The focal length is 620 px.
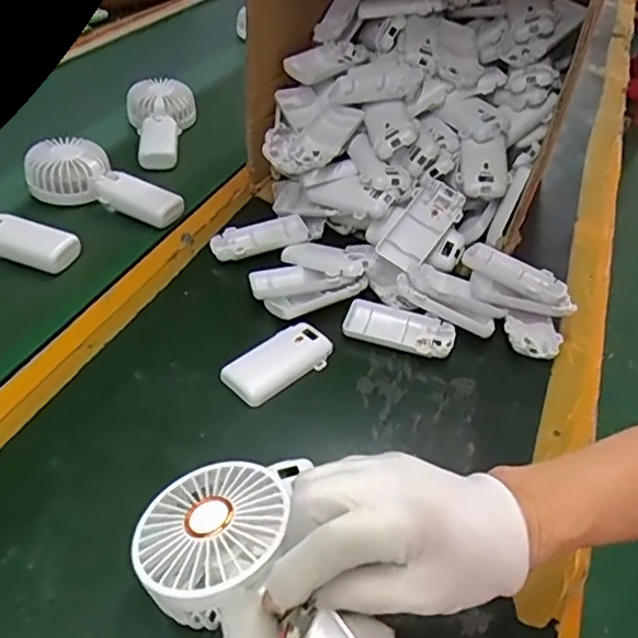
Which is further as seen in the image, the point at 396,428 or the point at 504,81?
the point at 504,81

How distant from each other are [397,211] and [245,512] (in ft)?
1.179

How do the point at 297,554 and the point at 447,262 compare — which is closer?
the point at 297,554

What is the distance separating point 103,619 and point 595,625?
3.329 ft

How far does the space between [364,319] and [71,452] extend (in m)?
0.268

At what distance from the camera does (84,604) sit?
35.9 centimetres

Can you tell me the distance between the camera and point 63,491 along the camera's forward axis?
410mm

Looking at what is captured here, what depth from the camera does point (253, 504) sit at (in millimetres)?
340

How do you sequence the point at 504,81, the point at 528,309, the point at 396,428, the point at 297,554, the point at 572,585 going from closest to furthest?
the point at 297,554 → the point at 572,585 → the point at 396,428 → the point at 528,309 → the point at 504,81

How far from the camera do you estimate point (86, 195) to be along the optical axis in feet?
2.163

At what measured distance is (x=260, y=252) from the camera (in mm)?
604

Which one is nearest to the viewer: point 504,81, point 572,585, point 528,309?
point 572,585

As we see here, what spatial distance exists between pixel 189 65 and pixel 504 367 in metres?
0.785

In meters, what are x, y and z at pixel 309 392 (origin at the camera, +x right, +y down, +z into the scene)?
(-0.008, 0.060, 0.498)

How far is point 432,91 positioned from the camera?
615 mm

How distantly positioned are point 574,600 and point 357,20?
23.29 inches

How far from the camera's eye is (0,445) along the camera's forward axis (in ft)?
1.405

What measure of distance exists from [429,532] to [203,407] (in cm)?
24.5

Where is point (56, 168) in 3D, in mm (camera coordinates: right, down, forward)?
(-280, -161, 655)

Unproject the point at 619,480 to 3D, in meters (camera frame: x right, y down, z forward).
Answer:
(0.157, 0.084, 0.320)

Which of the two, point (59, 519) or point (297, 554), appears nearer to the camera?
point (297, 554)

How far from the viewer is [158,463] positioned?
43.0 cm

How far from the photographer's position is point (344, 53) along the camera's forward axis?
686 mm
